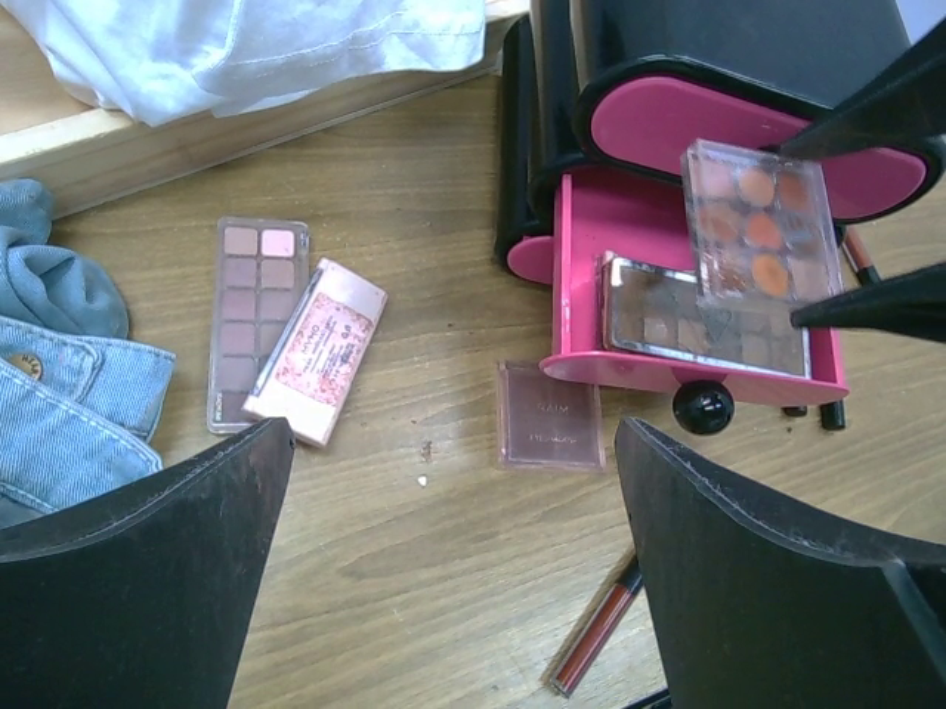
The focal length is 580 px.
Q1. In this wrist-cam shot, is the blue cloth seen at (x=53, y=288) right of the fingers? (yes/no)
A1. No.

